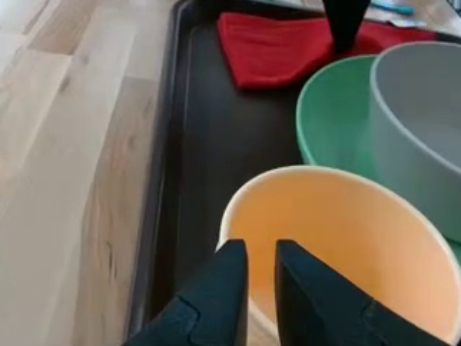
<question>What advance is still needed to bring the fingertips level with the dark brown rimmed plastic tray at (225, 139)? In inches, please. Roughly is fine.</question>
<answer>Approximately 9 in.</answer>
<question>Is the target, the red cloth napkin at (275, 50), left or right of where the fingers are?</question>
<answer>Right.</answer>
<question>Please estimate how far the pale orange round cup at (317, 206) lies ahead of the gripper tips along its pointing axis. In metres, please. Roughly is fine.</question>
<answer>Approximately 0.08 m.</answer>
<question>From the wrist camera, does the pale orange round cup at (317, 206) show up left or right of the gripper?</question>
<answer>Right.</answer>
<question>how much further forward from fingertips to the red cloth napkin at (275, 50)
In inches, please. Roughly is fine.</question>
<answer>Approximately 14 in.</answer>
